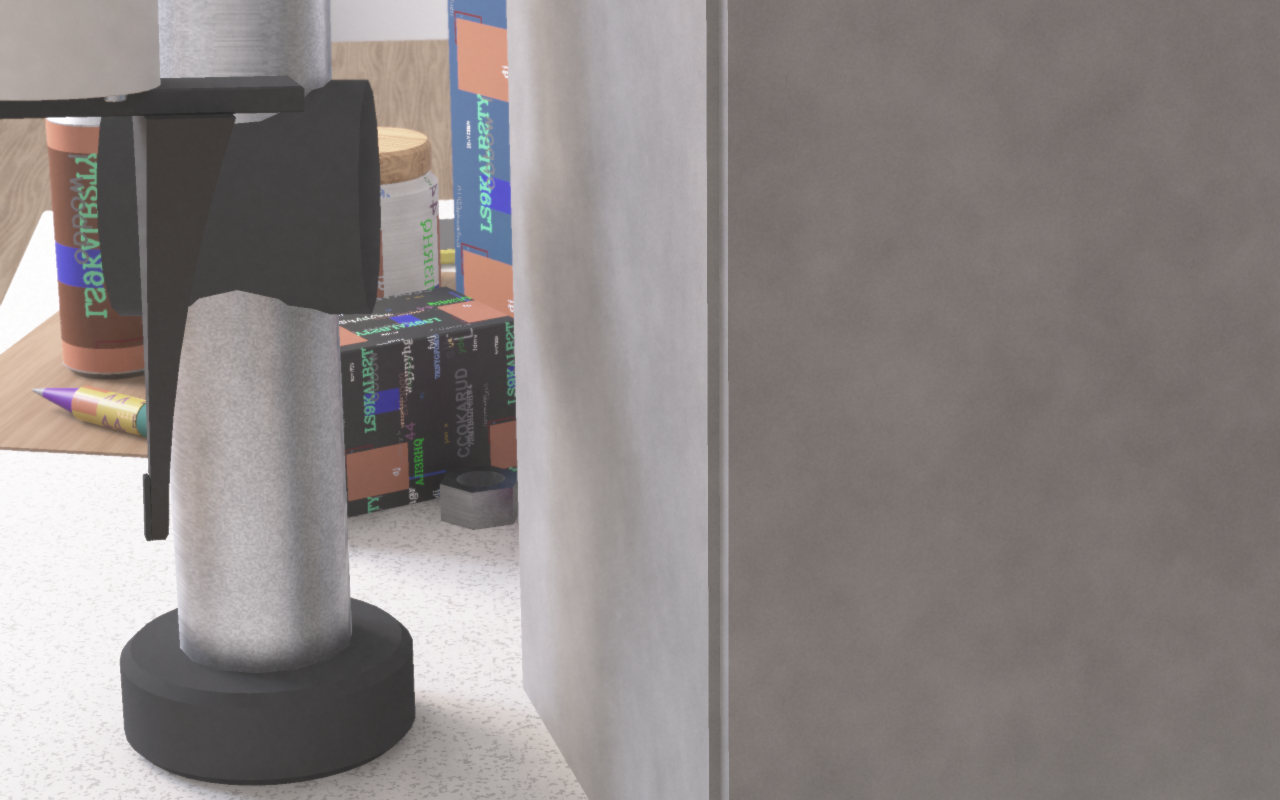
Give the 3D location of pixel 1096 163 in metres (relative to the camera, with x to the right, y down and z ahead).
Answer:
(0.128, -0.067, 0.858)

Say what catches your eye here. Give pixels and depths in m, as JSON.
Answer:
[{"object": "nut", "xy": [479, 497], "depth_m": 1.305}]

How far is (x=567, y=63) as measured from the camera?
985mm

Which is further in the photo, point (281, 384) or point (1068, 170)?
point (281, 384)

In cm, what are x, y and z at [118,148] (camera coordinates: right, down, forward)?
(-17.3, -8.4, 101.5)

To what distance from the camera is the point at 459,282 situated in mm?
1601

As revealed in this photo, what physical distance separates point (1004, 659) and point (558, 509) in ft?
0.700

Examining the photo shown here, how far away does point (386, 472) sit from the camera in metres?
1.324

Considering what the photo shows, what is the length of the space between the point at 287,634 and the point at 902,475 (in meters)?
0.288

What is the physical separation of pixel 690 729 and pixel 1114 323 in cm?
17.4

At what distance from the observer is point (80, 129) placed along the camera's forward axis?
4.829 ft

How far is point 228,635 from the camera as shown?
107.0cm

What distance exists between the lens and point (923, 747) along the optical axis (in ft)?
2.950

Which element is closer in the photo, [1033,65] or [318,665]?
[1033,65]

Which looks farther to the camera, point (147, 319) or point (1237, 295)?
point (1237, 295)

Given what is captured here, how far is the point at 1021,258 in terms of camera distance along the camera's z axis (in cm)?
86.1

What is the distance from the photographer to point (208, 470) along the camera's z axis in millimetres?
1052

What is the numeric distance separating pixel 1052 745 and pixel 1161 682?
0.038 metres
